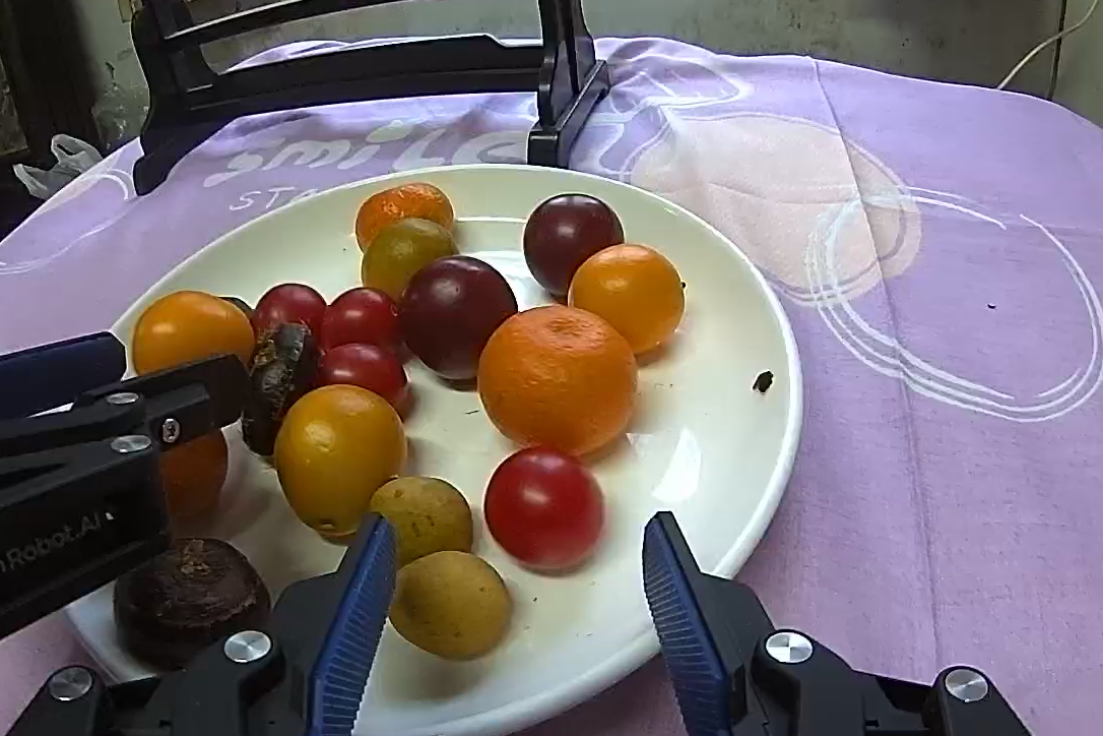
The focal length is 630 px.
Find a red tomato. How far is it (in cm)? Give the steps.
Pixel: (543, 500)
Endpoints: (500, 464), (589, 552)
Apparent span = √((589 - 500)² + (552 - 464)²) = 125 px
Real span ≈ 3.1 cm
Depth = focal length × real span / apparent span = 630 × 3.1 / 125 = 15.6 cm
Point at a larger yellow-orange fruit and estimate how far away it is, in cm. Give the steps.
Pixel: (555, 371)
Endpoints: (479, 362), (634, 394)
Apparent span = √((634 - 479)² + (394 - 362)²) = 158 px
Real span ≈ 4.5 cm
Depth = focal length × real span / apparent span = 630 × 4.5 / 158 = 17.9 cm
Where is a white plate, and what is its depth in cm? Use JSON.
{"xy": [707, 449], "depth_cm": 17.6}
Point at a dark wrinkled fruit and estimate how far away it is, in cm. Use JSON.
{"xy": [193, 597], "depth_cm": 12.9}
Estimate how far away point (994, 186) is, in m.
0.261
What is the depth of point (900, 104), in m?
0.335
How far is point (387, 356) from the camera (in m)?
0.196
